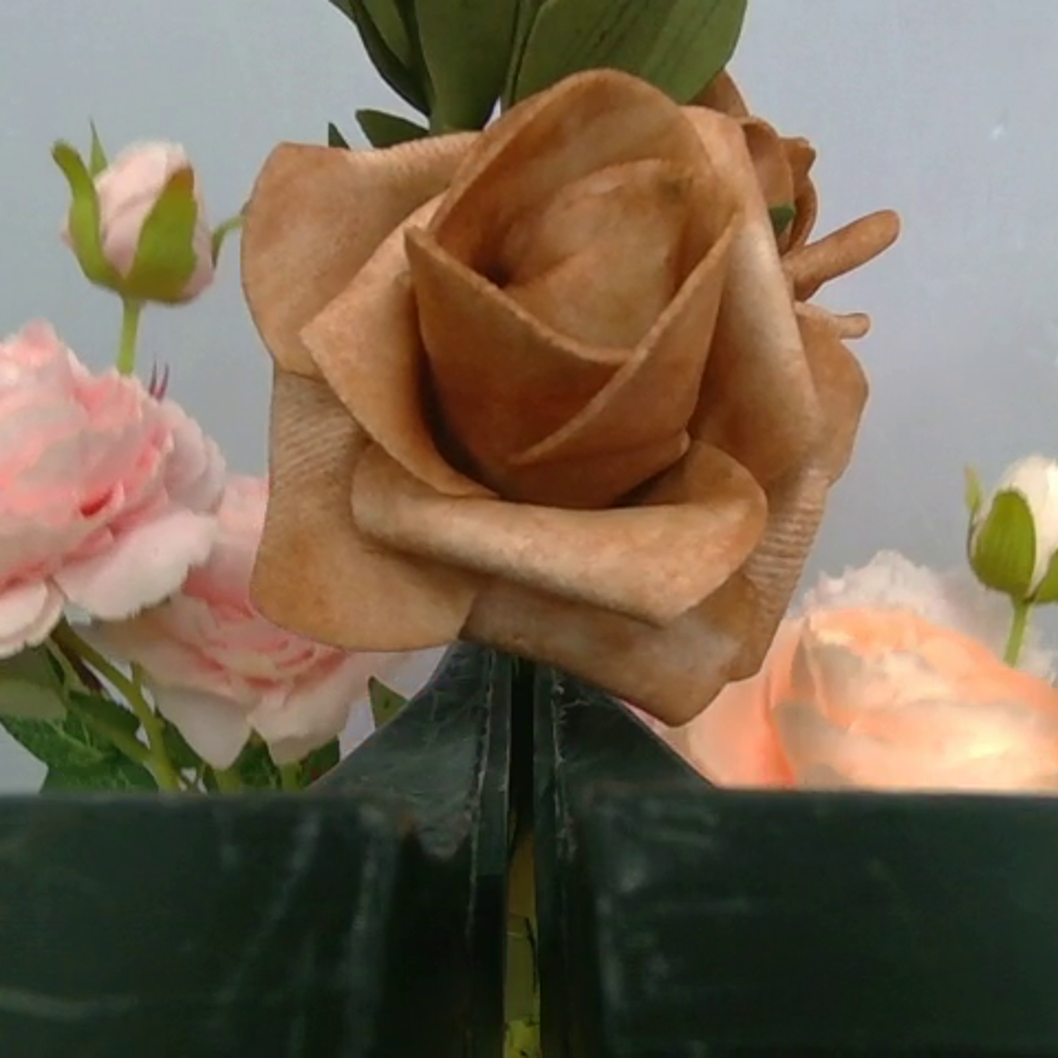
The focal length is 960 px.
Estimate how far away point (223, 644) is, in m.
0.179
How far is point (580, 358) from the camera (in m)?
0.074
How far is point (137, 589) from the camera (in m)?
0.158
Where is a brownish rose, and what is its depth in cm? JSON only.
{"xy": [569, 397], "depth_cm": 7.7}
